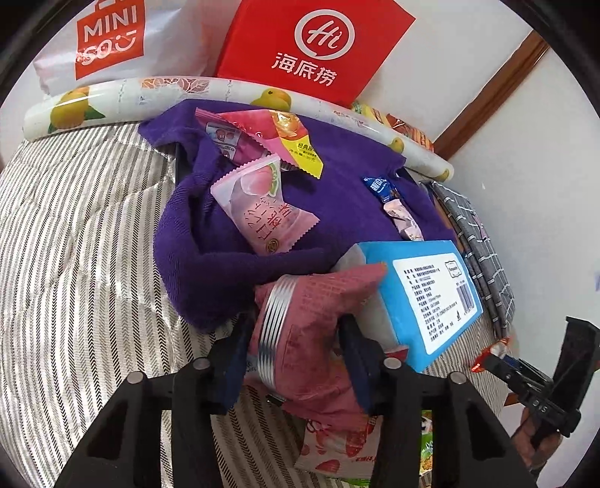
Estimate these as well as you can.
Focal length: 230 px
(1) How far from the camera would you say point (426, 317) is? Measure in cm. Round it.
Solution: 12
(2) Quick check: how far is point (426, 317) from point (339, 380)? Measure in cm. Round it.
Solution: 7
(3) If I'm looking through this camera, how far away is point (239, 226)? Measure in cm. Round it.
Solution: 15
